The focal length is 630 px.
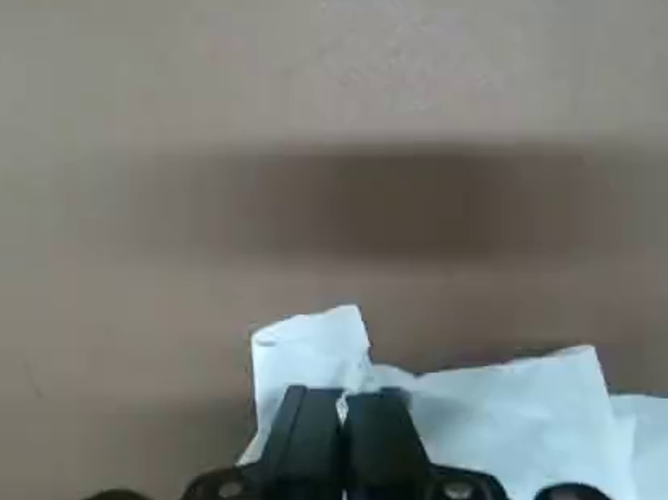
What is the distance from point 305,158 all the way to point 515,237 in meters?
0.058

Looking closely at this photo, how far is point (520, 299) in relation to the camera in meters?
0.159

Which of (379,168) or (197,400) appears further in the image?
(197,400)

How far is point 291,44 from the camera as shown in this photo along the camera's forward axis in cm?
15.7

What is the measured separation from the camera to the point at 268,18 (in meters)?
0.157

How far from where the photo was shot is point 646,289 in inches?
6.03

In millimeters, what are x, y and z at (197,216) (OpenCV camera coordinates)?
(-36, -9, 171)

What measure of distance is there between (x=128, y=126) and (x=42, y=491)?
11.4cm

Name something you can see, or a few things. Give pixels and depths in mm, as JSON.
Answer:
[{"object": "white tissue", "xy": [581, 428], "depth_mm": 161}]

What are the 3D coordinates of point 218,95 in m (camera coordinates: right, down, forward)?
(-0.029, -0.040, 0.163)

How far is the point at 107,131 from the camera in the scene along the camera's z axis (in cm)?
17.0

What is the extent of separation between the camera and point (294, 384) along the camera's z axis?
0.172 metres

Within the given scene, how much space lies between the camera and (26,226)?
0.592 feet

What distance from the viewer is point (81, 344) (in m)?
0.185

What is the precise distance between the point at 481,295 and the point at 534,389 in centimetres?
2.9

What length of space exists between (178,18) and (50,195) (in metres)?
0.060
